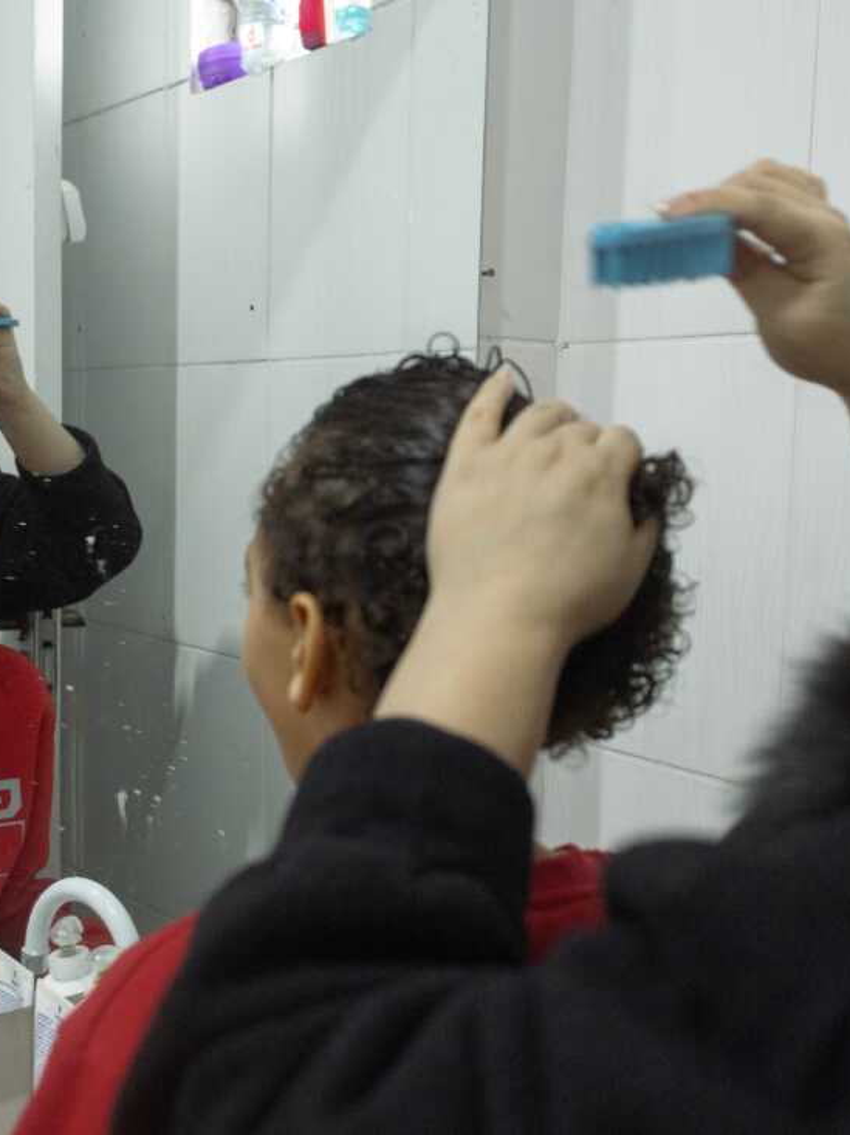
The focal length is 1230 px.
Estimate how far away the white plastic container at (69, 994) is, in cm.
102.8
